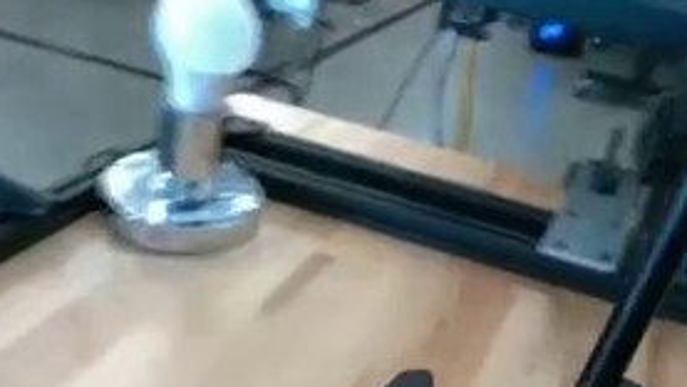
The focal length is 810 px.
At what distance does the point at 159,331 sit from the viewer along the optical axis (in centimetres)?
43.4

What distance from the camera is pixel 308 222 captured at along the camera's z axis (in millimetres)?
561

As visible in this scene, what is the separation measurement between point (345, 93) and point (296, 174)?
2.651m

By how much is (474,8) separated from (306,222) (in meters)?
0.428

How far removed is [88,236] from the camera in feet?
1.679

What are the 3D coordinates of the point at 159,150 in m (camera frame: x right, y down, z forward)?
(-0.112, -0.026, 0.527)

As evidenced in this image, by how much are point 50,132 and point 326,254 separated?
2.279 m

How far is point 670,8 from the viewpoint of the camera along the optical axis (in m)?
0.736

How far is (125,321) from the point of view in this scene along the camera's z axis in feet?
1.445

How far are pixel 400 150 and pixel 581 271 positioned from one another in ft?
0.705

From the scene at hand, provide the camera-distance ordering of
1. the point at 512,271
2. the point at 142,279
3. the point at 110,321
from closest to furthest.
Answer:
the point at 110,321 → the point at 142,279 → the point at 512,271

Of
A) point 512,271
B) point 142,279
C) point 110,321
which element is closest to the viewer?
point 110,321

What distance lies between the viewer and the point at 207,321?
0.448 meters

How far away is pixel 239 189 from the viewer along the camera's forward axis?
0.545 meters

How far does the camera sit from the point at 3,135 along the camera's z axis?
8.461 ft

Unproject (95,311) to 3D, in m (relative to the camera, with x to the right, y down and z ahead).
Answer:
(-0.130, 0.064, 0.445)

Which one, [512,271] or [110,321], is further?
[512,271]

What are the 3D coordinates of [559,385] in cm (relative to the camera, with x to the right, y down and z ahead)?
(11.9, 10.6, 42.5)

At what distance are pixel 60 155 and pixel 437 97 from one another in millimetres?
1706

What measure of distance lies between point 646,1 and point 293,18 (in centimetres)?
245.5

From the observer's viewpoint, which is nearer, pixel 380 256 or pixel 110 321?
pixel 110 321

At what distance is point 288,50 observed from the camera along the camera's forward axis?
124.78 inches

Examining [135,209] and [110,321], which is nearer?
[110,321]
